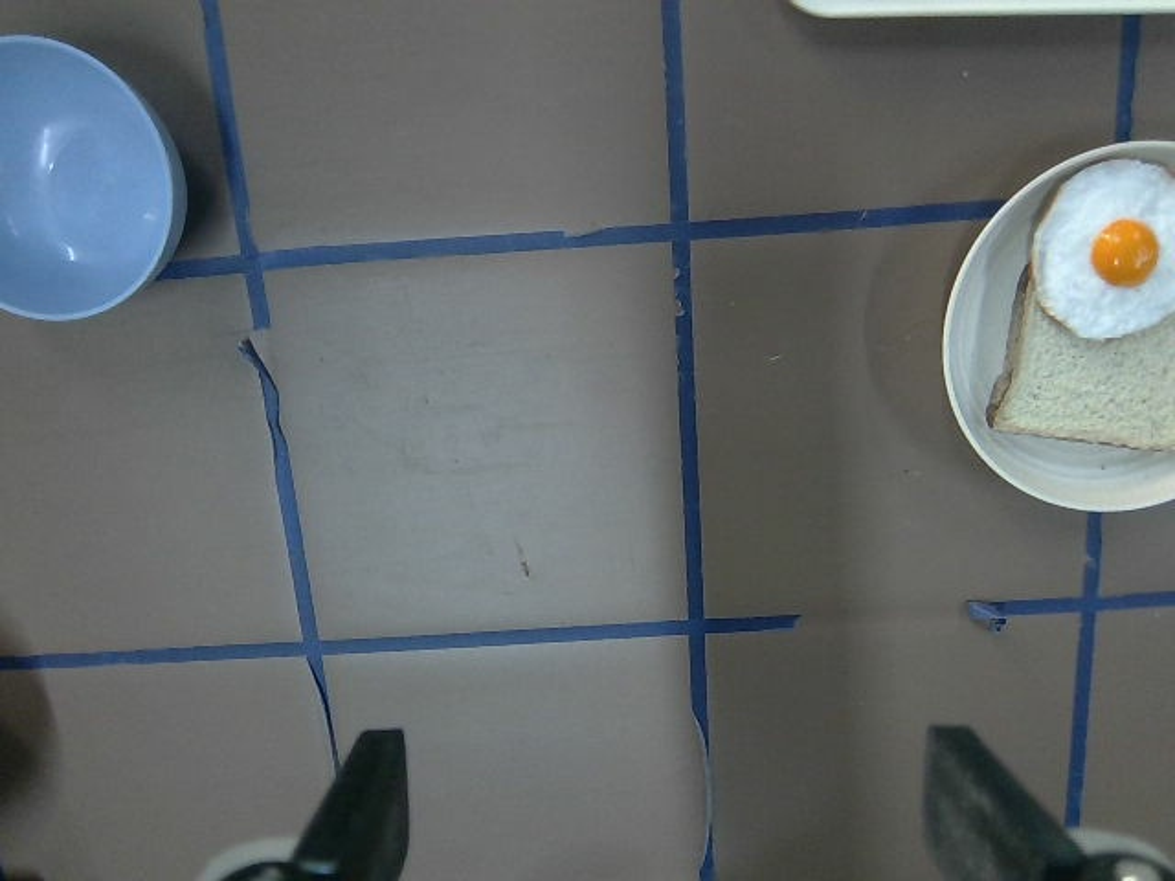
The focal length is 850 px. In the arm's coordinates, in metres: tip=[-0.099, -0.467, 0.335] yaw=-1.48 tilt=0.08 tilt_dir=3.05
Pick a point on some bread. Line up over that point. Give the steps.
Bread: at (1067, 386)
Going straight down, the gripper lands at: (626, 428)
Offset right in the image ≈ 0.242 m
Offset up in the image ≈ 0.023 m
Image right, in the arm's axes = (cos(yaw), sin(yaw)) = (cos(-1.48), sin(-1.48)) = (0.091, -0.996)
Image up, in the arm's axes = (-sin(yaw), cos(yaw)) = (0.996, 0.091)
Move = offset right × image right + offset up × image up = 0.242 × (0.091, -0.996) + 0.023 × (0.996, 0.091) = (0.045, -0.239) m
Goal = tip + move = (-0.099, -0.467) + (0.045, -0.239) = (-0.054, -0.706) m
Length of the move = √(0.045² + (-0.239)²) = 0.243 m
Lined up to begin with (within 0.02 m)? 0.243 ≥ 0.02, so no
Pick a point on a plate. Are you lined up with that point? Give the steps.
Plate: at (1062, 472)
Going straight down, the gripper lands at: (626, 428)
Offset right in the image ≈ 0.248 m
Offset up in the image ≈ -0.028 m
Image right, in the arm's axes = (cos(yaw), sin(yaw)) = (cos(-1.48), sin(-1.48)) = (0.091, -0.996)
Image up, in the arm's axes = (-sin(yaw), cos(yaw)) = (0.996, 0.091)
Move = offset right × image right + offset up × image up = 0.248 × (0.091, -0.996) + (-0.028) × (0.996, 0.091) = (-0.005, -0.250) m
Goal = tip + move = (-0.099, -0.467) + (-0.005, -0.250) = (-0.104, -0.717) m
Length of the move = √((-0.005)² + (-0.250)²) = 0.250 m
Lined up (within 0.02 m)? 0.250 ≥ 0.02, so no
